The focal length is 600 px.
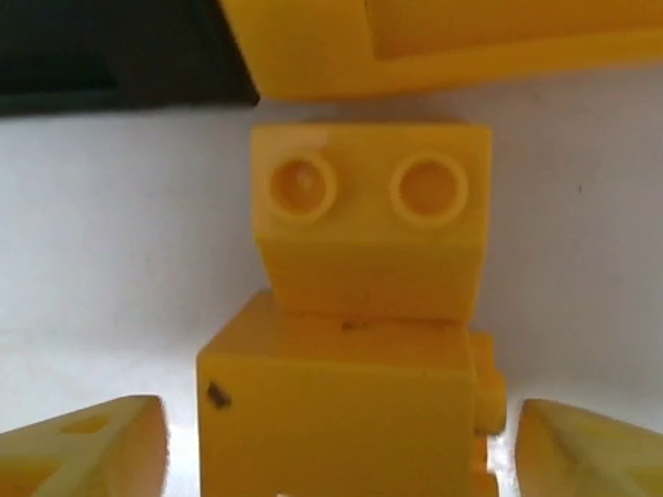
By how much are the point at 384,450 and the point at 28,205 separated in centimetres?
8.4

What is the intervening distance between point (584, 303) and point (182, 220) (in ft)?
0.244

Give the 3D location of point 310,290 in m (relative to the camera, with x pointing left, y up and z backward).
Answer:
(0.003, -0.006, -0.089)

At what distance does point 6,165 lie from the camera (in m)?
0.116

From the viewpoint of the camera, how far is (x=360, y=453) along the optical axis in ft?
0.272

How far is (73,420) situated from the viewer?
0.083 m

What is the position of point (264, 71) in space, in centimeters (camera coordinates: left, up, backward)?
(0.8, 2.1, -6.9)

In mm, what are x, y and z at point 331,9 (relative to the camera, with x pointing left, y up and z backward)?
(0, 25, -61)

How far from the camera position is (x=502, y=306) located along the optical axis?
107 millimetres

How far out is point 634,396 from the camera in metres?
0.107

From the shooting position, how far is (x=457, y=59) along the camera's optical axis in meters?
0.068

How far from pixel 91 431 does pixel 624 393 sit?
8.8cm

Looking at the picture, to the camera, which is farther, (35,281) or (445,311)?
(35,281)

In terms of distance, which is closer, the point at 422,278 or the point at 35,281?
the point at 422,278

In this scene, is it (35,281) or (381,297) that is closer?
(381,297)

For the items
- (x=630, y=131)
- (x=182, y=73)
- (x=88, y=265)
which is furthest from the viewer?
(x=88, y=265)

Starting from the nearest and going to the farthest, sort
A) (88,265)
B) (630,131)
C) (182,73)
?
(182,73), (630,131), (88,265)

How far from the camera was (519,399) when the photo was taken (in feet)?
0.362

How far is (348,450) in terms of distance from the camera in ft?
0.272

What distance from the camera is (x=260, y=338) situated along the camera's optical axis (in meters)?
0.089

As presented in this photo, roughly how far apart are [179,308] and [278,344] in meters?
0.037

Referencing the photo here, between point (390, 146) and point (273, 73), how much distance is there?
17 millimetres
